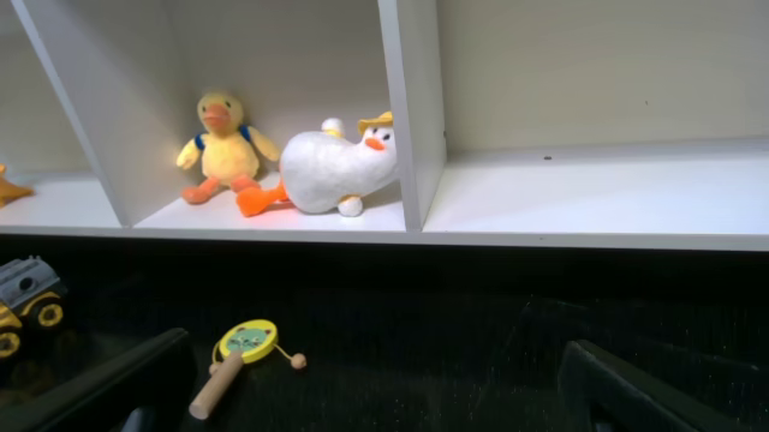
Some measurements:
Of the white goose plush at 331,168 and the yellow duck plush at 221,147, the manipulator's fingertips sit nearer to the white goose plush.
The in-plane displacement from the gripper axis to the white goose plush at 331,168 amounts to 5.1 centimetres to the left and 5.1 centimetres down.
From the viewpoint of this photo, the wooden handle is 30.4 centimetres away.
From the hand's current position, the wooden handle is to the left.
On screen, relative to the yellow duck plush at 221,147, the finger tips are lower.
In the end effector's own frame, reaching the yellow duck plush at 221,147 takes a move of 19.4 centimetres to the left, 6.8 centimetres down and 36.5 centimetres forward.
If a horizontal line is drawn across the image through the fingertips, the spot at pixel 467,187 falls above it.
